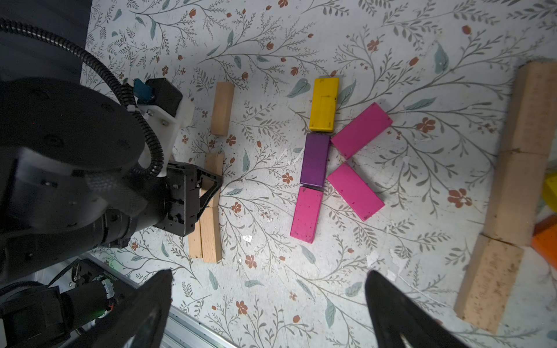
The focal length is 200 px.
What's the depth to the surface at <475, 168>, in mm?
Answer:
Approximately 193 mm.
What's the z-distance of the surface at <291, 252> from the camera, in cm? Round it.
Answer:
It's about 26 cm away.
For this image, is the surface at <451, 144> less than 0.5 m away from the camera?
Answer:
Yes
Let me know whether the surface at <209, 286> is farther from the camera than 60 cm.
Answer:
No
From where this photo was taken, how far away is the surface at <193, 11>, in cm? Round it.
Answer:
The camera is 35 cm from the surface at <193, 11>.
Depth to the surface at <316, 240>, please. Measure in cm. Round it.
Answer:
I'd say 25 cm.
